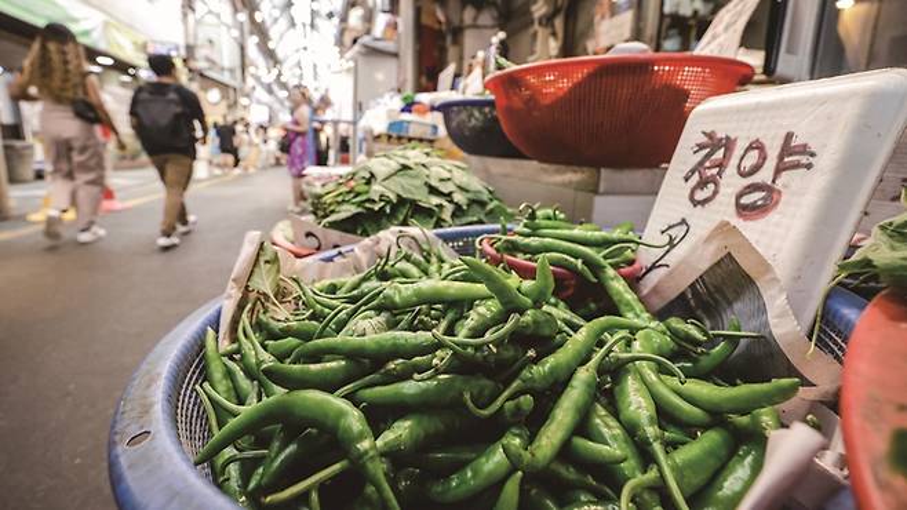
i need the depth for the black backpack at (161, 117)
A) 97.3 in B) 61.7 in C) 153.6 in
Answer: C
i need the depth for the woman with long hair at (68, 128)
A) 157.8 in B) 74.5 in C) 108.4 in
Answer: A
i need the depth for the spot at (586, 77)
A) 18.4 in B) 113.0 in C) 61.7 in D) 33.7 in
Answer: C
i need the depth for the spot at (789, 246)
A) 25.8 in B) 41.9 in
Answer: B
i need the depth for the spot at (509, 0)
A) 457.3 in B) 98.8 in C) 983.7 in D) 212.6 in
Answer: D
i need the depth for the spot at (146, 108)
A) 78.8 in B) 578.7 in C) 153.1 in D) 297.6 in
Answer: C
